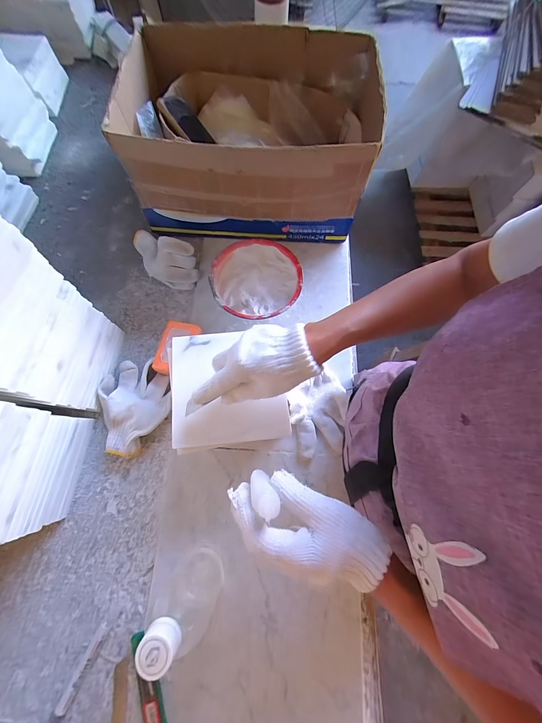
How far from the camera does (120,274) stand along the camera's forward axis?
1.911ft

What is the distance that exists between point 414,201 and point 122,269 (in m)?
1.43

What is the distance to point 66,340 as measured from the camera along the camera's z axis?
0.40m

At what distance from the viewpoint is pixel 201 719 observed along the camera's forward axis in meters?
0.37

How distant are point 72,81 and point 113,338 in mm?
775

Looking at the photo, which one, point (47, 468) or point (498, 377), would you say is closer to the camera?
point (498, 377)

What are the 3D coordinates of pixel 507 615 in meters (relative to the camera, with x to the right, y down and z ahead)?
(0.122, 0.131, 0.147)

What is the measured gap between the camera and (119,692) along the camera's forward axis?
14.95 inches

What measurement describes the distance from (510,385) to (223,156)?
0.45 metres

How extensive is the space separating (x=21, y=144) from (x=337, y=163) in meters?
0.67

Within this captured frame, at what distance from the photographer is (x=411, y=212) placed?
1435 mm

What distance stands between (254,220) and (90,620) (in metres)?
0.69

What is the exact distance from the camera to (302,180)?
456 mm

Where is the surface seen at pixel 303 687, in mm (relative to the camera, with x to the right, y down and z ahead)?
(44, 436, 382)

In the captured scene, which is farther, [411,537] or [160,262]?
[160,262]

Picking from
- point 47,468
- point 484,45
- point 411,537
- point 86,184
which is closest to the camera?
point 411,537

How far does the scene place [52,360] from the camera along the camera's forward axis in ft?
1.24

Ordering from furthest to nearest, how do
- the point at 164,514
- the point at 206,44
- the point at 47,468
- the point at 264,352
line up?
1. the point at 206,44
2. the point at 164,514
3. the point at 47,468
4. the point at 264,352

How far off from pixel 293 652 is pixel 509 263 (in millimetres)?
540

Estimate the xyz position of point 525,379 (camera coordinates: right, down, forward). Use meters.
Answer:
(0.142, 0.010, 0.160)

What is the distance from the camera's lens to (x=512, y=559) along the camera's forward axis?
0.507 ft

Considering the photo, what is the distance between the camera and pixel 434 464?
8.84 inches

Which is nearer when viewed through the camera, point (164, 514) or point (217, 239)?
point (164, 514)
